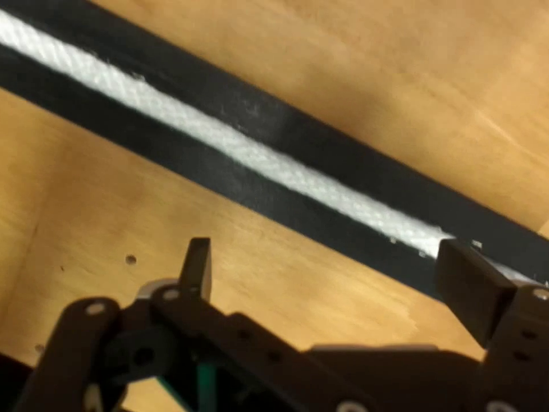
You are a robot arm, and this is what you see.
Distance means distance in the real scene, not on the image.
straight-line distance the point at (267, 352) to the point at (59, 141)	29.0 cm.
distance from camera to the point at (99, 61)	23.9 cm.
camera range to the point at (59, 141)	31.1 cm.
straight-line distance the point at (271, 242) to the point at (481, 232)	14.9 cm.
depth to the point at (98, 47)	23.6 cm.
